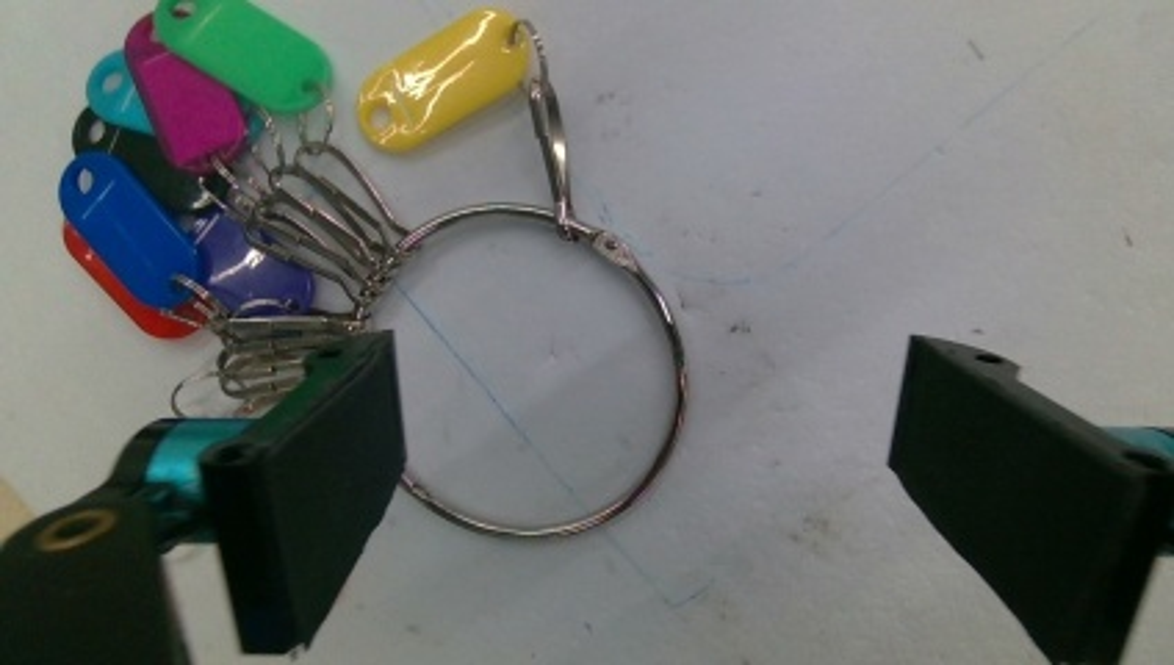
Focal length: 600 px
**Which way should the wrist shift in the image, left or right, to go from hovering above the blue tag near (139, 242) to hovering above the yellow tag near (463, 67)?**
Right.

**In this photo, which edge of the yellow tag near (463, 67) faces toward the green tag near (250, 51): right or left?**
Left.

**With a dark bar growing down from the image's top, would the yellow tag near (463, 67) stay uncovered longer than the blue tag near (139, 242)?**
No.

